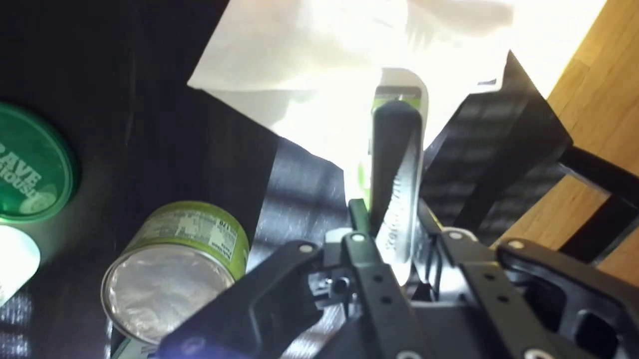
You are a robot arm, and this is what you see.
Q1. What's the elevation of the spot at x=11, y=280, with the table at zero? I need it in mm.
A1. Approx. 35 millimeters

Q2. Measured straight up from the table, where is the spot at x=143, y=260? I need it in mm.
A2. Approx. 62 millimeters

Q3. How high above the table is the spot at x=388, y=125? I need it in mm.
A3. Approx. 124 millimeters

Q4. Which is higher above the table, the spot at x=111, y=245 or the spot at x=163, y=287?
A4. The spot at x=163, y=287

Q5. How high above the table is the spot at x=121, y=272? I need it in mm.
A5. Approx. 63 millimeters

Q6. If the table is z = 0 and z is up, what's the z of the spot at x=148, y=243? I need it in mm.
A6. Approx. 58 millimeters

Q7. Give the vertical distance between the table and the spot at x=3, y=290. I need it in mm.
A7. Approx. 43 millimeters

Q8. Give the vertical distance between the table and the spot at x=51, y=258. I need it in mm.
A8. Approx. 0 millimeters

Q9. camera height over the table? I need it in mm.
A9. Approx. 255 millimeters

